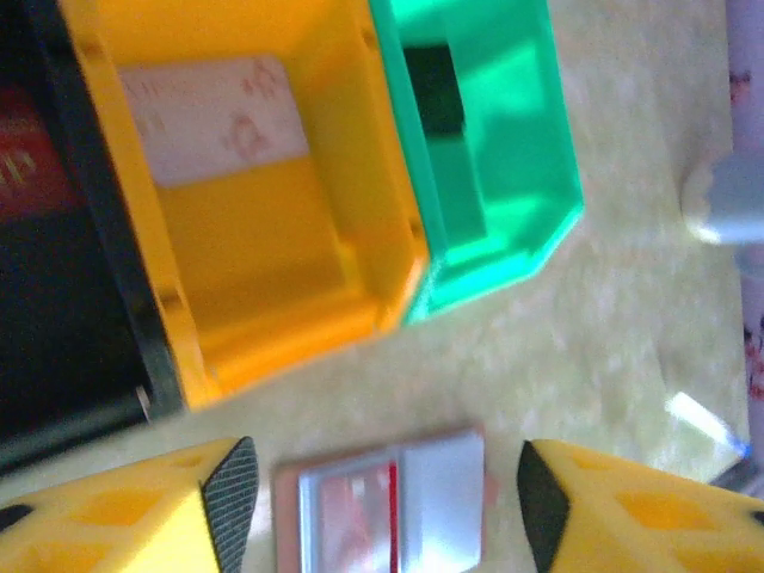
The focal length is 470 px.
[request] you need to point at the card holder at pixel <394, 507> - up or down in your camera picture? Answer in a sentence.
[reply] Move down in the image.
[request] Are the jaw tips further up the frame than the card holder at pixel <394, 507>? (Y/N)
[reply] Y.
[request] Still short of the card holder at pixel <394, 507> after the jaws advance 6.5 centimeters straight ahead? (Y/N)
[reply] Y.
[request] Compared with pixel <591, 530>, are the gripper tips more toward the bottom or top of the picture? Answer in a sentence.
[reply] The gripper tips are nearer the top of the picture than pixel <591, 530>.
